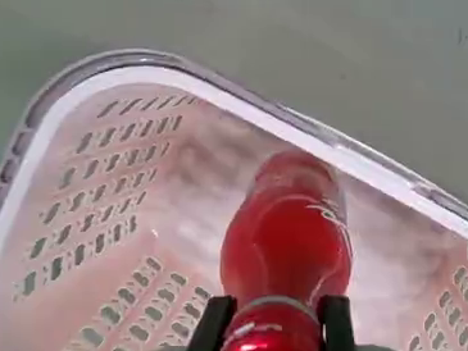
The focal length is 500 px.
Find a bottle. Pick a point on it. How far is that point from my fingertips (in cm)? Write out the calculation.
Where the fingertips would meet: pixel (282, 316), depth ~ 15.6 cm
Bottle: pixel (286, 256), depth ~ 16.1 cm
Ahead = object depth - fingertip depth = 16.1 - 15.6 = 0.5 cm
Right of the fingertips ~ 0.1 cm
Down from the fingertips ~ -1.8 cm
Total distance = sqrt(ahead**2 + right**2 + down**2) = sqrt(0.5**2 + 0.1**2 + (-1.8)**2) = 1.9 cm
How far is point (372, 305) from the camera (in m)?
0.42
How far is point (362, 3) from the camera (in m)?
0.36
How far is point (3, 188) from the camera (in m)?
0.25
